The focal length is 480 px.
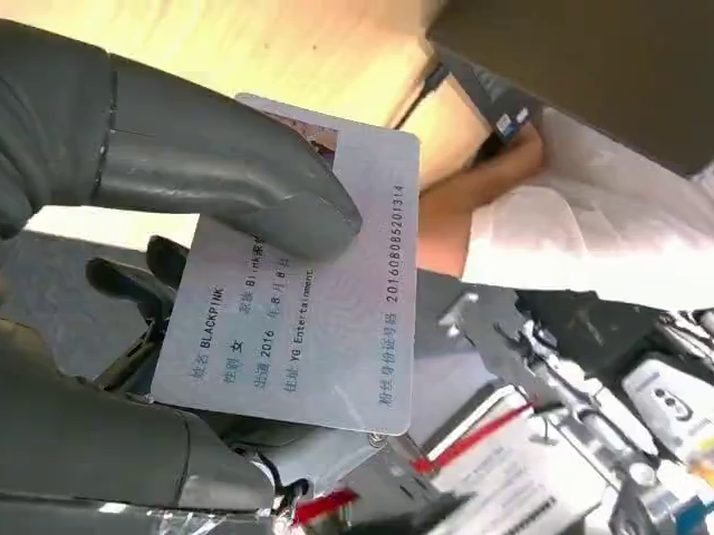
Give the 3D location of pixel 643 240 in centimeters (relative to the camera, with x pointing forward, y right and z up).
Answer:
(56.2, 32.9, 3.1)

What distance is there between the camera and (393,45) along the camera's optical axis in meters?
0.405

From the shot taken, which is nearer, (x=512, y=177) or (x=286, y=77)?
(x=286, y=77)

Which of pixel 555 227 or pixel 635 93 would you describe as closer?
pixel 635 93

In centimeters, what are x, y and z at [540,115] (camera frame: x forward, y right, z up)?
(69.5, 26.1, 21.7)

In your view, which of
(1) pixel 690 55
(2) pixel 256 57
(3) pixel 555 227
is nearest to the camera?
(1) pixel 690 55

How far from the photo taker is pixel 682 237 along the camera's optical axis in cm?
56.2

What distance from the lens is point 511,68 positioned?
1.073 ft

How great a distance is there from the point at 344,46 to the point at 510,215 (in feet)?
0.965

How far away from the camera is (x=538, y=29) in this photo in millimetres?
321

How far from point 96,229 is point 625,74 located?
0.355 meters

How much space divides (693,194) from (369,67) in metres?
0.430

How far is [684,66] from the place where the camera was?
0.247m

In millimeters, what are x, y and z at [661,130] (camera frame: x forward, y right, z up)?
(245, 152, 69)

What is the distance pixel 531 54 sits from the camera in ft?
1.044

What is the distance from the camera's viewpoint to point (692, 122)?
0.237 m

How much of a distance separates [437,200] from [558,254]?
15.6 cm

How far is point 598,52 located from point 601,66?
0.41 inches

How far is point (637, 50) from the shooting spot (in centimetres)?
26.6

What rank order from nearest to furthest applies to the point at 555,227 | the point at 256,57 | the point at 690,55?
the point at 690,55
the point at 256,57
the point at 555,227

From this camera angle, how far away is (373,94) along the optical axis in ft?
1.423

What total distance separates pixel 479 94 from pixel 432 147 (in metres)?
0.078

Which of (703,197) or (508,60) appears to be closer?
(508,60)
